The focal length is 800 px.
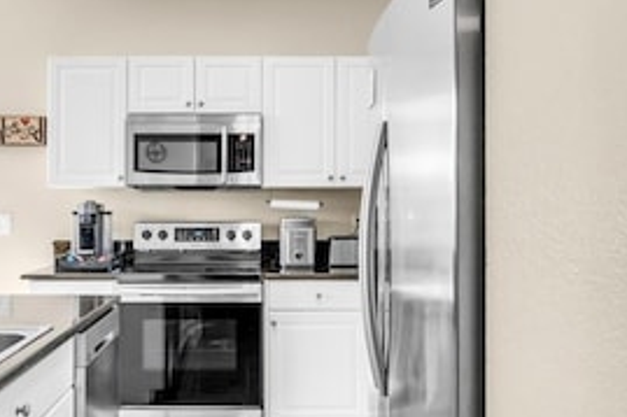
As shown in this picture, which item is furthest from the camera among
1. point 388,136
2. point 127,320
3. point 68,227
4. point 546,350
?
point 68,227

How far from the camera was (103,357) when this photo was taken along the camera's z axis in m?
2.65

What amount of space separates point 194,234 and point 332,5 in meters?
1.62

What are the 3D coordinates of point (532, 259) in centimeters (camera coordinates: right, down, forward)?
(33, 8, 126)

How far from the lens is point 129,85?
175 inches

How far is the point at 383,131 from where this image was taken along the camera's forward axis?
6.80ft

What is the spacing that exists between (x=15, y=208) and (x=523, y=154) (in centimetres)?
406

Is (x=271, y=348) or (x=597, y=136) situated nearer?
(x=597, y=136)

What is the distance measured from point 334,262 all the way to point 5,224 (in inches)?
79.3

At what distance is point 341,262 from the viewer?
4592 millimetres

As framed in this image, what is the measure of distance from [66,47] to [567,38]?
4105 mm

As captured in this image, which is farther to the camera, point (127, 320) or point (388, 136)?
point (127, 320)

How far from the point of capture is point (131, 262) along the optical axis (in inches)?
180

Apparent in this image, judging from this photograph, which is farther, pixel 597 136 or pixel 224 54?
pixel 224 54

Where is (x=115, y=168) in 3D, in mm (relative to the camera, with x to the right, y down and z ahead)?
(-1138, -226, 4467)

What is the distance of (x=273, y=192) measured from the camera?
484 cm

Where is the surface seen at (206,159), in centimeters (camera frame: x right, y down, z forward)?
(-61, -27, 445)

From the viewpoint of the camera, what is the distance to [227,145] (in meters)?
4.47

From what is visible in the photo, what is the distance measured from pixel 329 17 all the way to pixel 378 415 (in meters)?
3.19

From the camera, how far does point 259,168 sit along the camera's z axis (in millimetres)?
4514

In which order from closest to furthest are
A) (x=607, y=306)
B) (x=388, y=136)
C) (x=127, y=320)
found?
(x=607, y=306) → (x=388, y=136) → (x=127, y=320)

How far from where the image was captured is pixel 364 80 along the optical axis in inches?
181

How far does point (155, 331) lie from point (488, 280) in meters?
2.81
